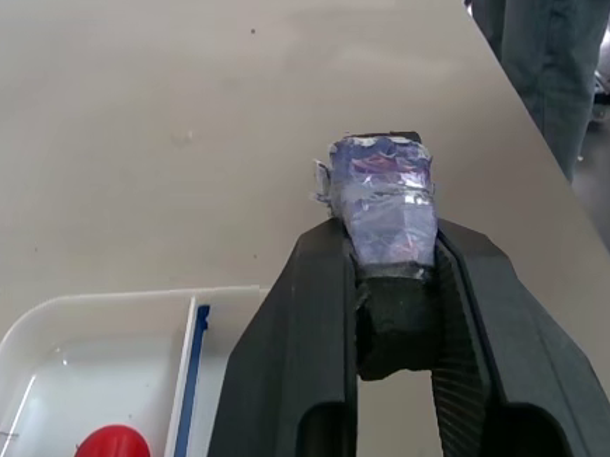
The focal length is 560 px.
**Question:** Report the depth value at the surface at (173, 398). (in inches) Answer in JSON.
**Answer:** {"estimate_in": 6}

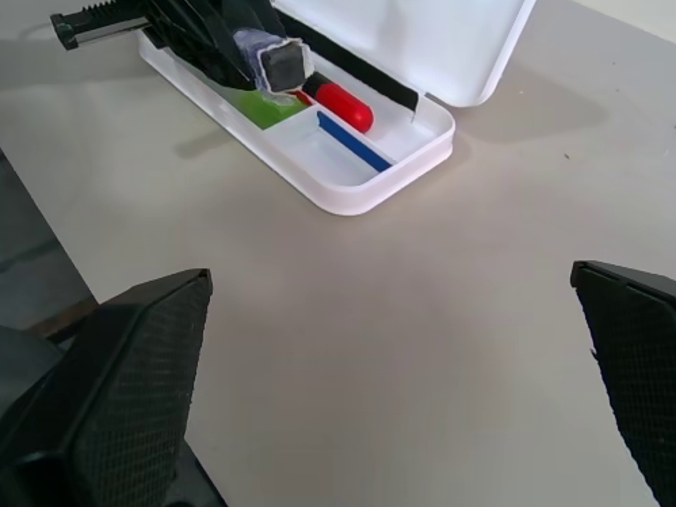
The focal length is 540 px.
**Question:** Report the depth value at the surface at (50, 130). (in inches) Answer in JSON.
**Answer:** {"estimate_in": 11}

